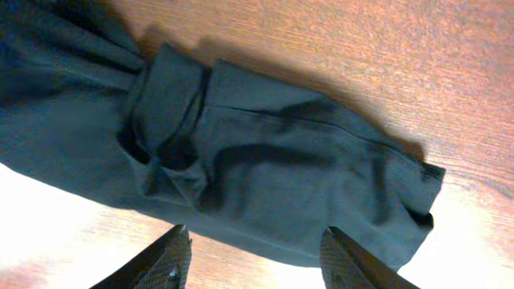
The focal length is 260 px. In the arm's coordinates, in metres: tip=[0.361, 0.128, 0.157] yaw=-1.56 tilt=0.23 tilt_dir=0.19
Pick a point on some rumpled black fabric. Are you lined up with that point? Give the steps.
Rumpled black fabric: at (242, 152)
Where the gripper would land: (261, 152)
Offset right in the picture ≈ -0.017 m
Offset up in the picture ≈ -0.001 m
Picture right, in the arm's axes = (cos(yaw), sin(yaw)) = (cos(-1.56), sin(-1.56)) = (0.011, -1.000)
Picture up, in the arm's axes = (-sin(yaw), cos(yaw)) = (1.000, 0.011)
Move = offset right · picture right + offset up · picture up = -0.017 · (0.011, -1.000) + (-0.001) · (1.000, 0.011) = (-0.001, 0.017) m
Target = tip + move = (0.361, 0.128) + (-0.001, 0.017) = (0.360, 0.145) m
Distance to move = √((-0.001)² + 0.017²) = 0.017 m
Lined up (within 0.02 m)? 0.017 < 0.02, so yes
